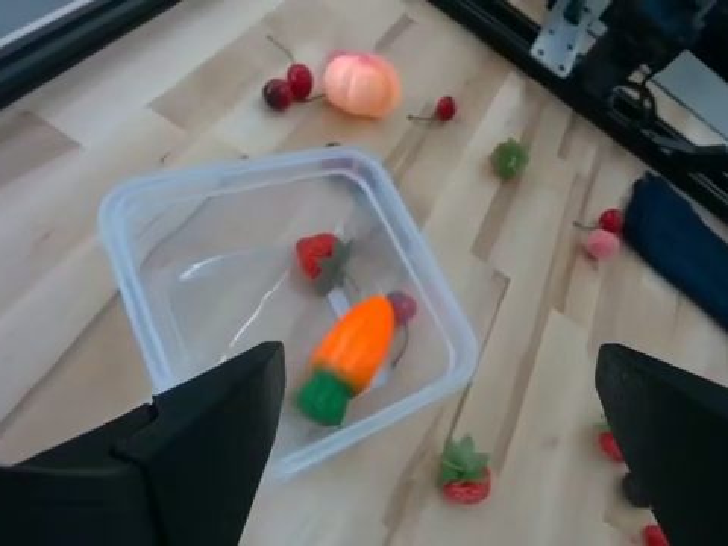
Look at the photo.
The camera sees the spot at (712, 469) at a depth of 69 millimetres.
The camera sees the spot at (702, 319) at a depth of 555 millimetres.
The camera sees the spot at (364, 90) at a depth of 472 millimetres.
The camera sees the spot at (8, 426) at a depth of 288 millimetres.
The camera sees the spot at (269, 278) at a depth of 382 millimetres.
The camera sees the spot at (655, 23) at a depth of 482 millimetres.
